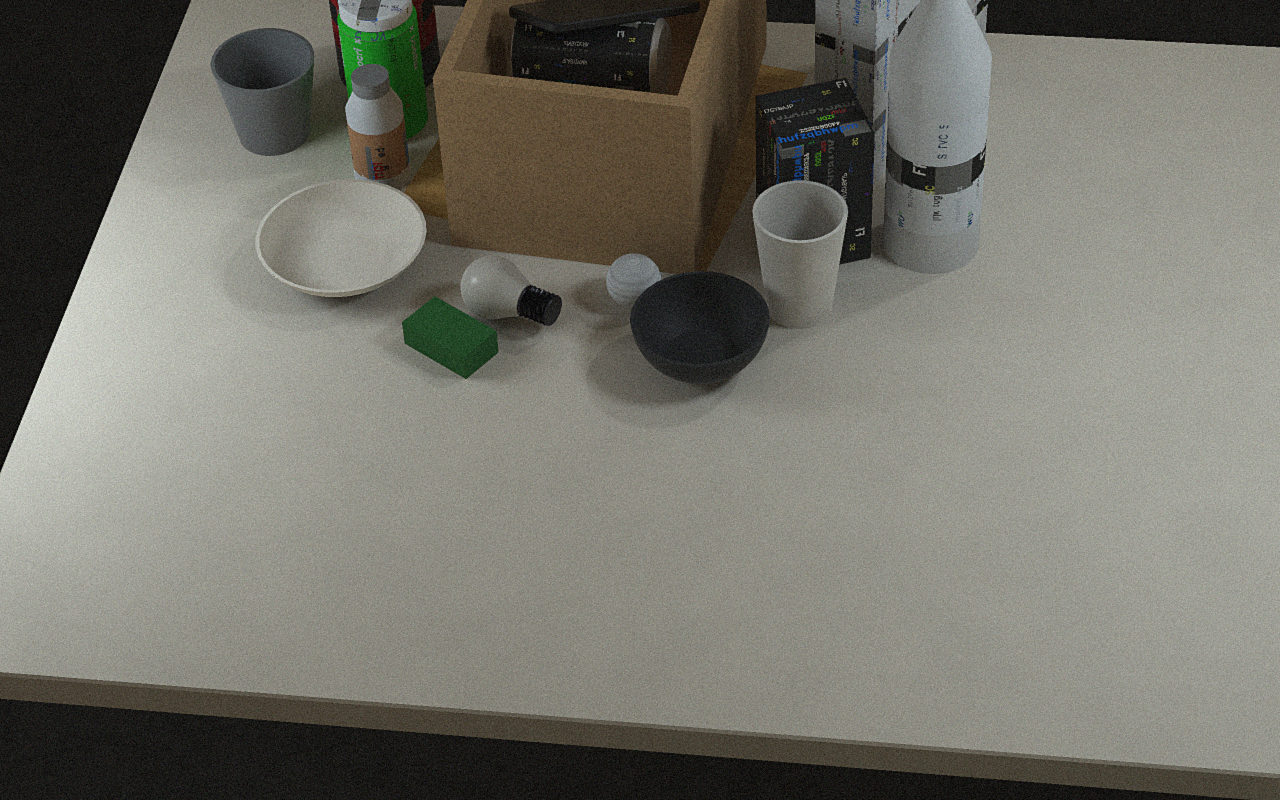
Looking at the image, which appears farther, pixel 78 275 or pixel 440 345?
pixel 78 275

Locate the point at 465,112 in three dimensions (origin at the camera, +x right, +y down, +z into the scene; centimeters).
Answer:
(-13.4, -22.0, 210.0)

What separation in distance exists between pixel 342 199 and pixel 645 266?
0.273m

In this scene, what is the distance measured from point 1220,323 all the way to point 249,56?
82.8cm

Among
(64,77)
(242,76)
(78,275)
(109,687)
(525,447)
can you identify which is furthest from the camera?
(64,77)

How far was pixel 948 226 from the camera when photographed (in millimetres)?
2126

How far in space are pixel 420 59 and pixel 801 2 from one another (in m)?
1.380

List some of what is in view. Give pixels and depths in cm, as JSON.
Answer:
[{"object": "bottle", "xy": [377, 128], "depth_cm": 220.4}, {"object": "ball", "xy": [631, 278], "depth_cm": 211.3}]

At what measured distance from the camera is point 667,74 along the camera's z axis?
2.207 m

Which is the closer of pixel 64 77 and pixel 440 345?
pixel 440 345

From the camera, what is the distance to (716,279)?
82.92 inches

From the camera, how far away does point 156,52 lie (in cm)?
353.8

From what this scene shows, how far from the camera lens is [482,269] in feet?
6.923

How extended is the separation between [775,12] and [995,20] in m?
0.283

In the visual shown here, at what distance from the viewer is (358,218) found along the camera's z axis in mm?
2220

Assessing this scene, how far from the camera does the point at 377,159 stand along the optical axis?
222.6cm

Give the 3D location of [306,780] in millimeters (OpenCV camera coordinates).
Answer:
(-328, 374, 2695)

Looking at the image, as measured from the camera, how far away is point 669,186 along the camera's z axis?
2.107 m
